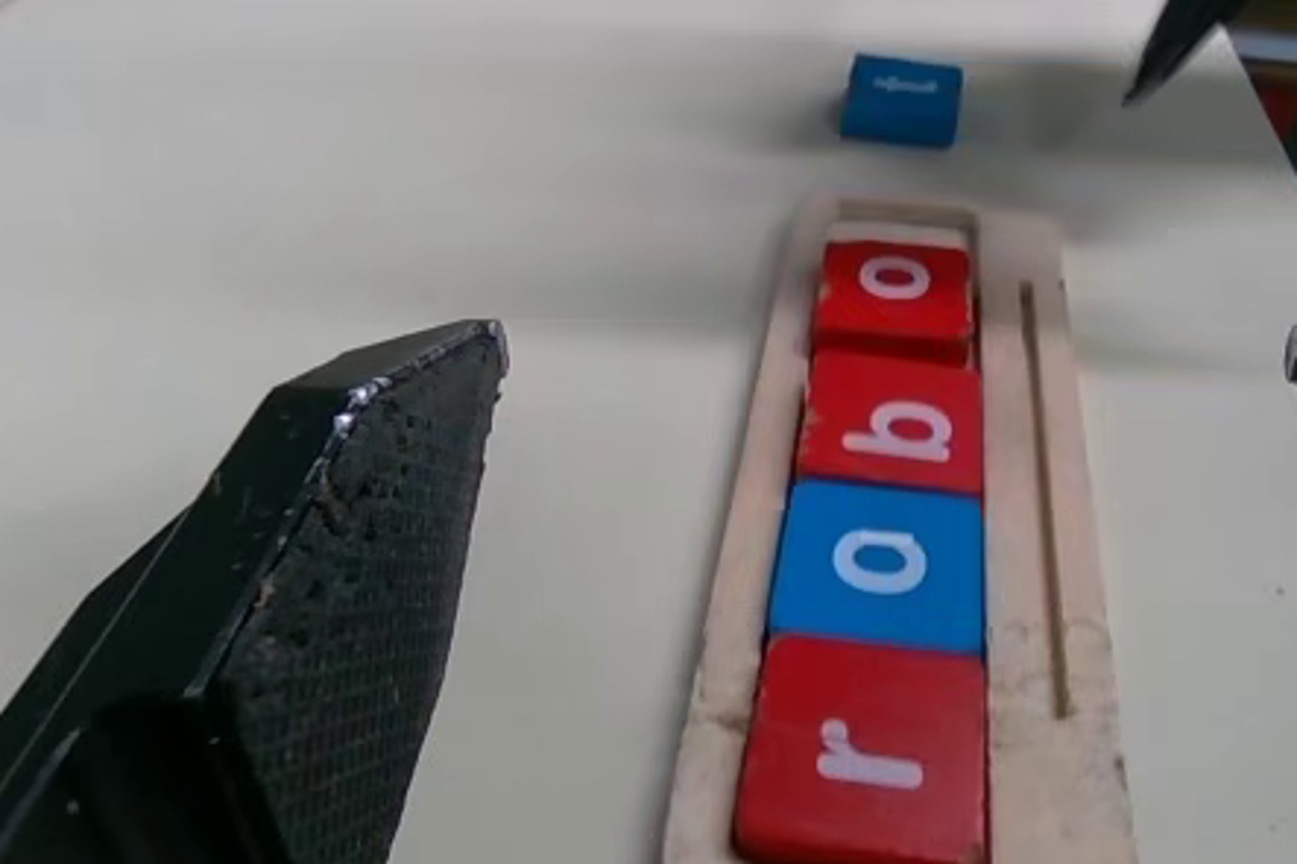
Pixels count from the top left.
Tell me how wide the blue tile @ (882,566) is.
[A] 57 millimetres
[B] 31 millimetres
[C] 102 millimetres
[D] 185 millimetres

[B] 31 millimetres

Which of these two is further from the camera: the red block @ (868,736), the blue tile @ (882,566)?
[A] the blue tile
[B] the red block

[A] the blue tile

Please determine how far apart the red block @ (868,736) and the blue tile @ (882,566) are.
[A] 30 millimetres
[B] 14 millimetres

[A] 30 millimetres

